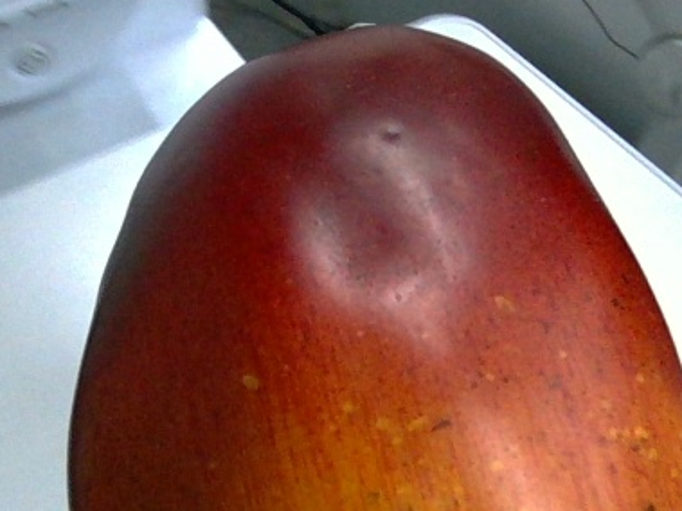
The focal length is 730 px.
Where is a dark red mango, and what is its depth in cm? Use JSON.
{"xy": [402, 411], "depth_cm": 6.0}
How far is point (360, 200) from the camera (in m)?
0.067
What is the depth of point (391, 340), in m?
0.062
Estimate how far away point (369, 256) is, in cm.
6.4
